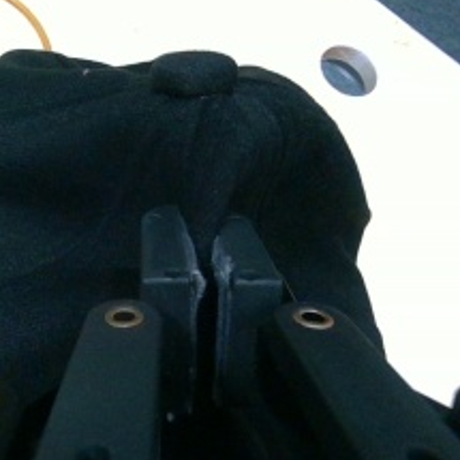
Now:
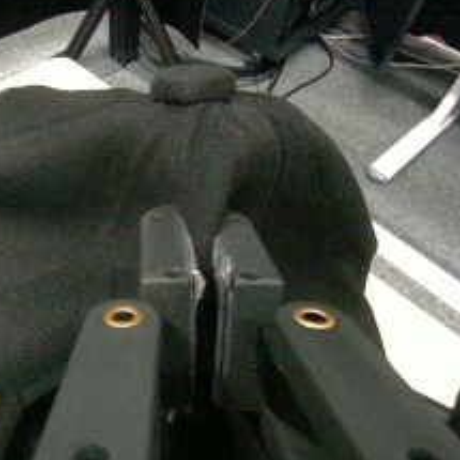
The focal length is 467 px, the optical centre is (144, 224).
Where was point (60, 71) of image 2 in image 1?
out of view
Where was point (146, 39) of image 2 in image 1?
out of view
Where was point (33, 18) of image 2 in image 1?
out of view
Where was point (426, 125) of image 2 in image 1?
out of view
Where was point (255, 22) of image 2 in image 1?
out of view
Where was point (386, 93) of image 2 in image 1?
out of view
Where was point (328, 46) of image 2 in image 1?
out of view
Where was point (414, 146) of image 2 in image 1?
out of view
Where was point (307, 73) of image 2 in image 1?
out of view
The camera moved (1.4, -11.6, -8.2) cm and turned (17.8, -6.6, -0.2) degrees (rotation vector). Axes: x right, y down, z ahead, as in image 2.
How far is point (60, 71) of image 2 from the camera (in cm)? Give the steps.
Same point in image 1: out of view, so can't triangulate
Depth ≈ 68.6 cm
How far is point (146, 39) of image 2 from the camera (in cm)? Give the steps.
Same point in image 1: out of view, so can't triangulate
Depth ≈ 165.6 cm
